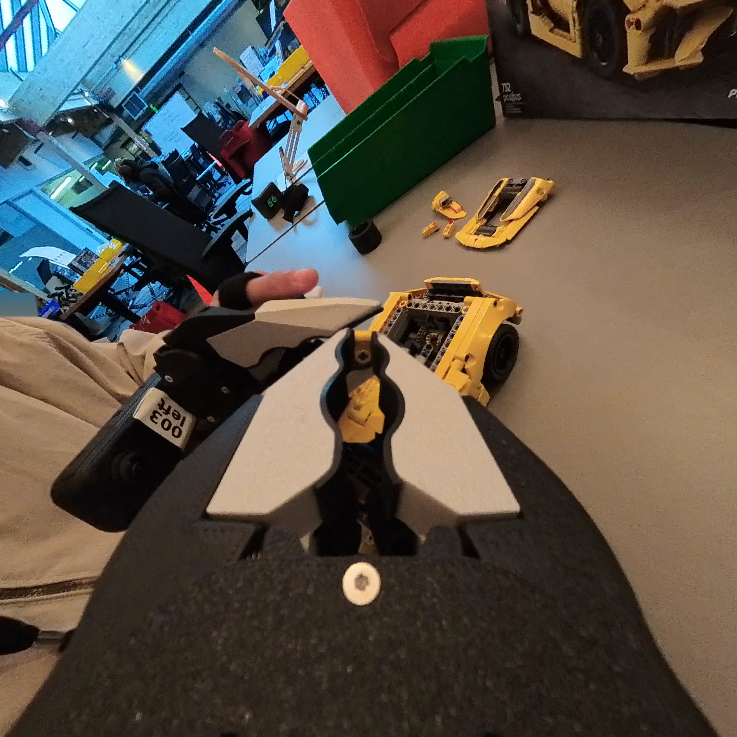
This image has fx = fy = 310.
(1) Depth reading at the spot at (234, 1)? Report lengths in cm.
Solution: The distance between the lens and the spot at (234, 1) is 449.9 cm.
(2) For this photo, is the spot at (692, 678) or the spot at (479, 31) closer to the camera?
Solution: Of the spot at (692, 678) and the spot at (479, 31), the camera is closer to the spot at (692, 678).
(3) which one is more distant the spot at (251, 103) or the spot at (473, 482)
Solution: Of the spot at (251, 103) and the spot at (473, 482), the one with the larger depth is the spot at (251, 103).
